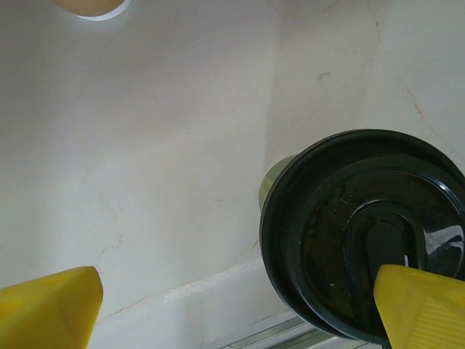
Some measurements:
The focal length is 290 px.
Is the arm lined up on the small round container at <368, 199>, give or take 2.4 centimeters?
No.
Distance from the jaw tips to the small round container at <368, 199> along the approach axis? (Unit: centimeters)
~2.0 centimeters.
